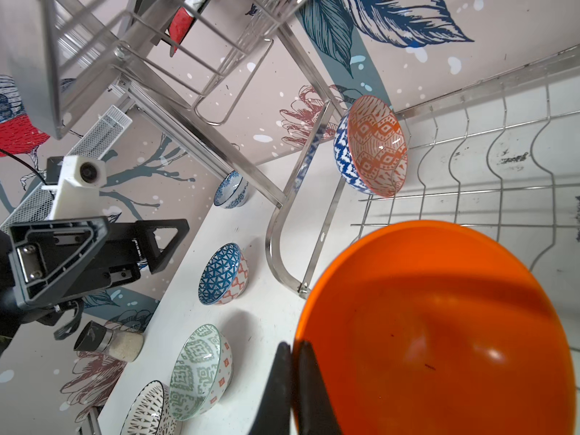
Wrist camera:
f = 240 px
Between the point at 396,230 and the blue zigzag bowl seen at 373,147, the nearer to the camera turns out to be the point at 396,230.
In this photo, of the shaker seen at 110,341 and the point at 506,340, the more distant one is the shaker seen at 110,341.
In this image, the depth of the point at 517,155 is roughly 11.0 in.
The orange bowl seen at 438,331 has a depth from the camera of 4.9 in.
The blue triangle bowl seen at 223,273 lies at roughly 20.6 in from the camera.
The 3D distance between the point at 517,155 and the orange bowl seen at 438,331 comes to 10.8 in.
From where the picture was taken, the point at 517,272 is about 3.9 in away.
